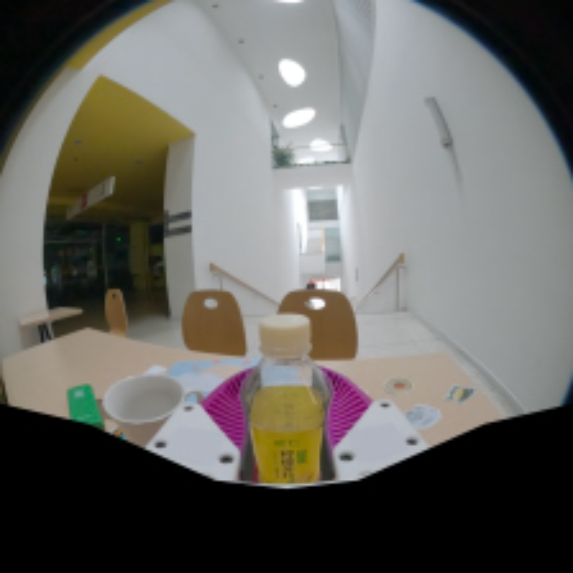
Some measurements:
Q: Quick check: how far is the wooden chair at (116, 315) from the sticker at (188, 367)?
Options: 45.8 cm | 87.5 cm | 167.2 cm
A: 167.2 cm
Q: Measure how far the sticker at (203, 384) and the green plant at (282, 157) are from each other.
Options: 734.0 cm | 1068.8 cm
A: 734.0 cm
